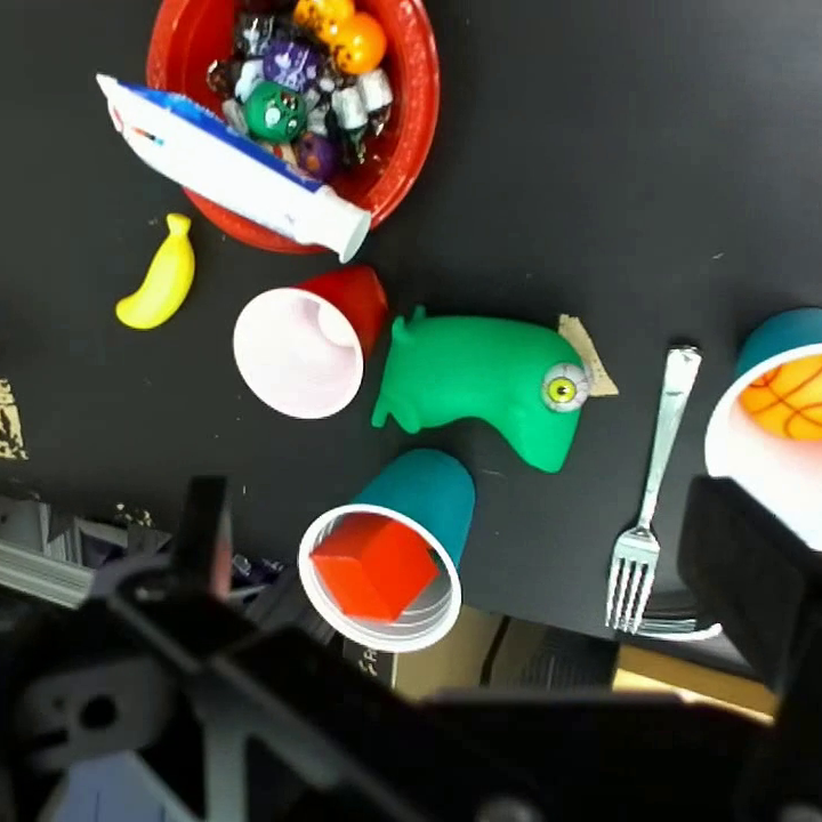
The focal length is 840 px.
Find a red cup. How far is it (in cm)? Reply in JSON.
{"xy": [306, 332], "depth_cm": 50.1}
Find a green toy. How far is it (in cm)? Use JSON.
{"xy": [489, 369], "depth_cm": 47.3}
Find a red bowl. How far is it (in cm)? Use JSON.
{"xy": [412, 83], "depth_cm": 43.6}
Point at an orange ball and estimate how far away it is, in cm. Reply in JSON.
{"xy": [814, 397], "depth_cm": 41.5}
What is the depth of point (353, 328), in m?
0.453
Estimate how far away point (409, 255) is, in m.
0.526
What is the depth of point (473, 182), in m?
0.495
